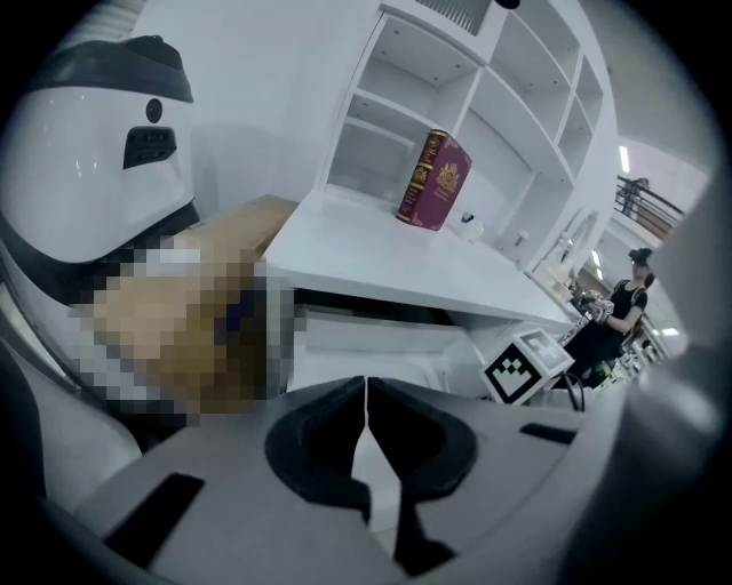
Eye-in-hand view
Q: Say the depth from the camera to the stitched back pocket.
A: not in frame
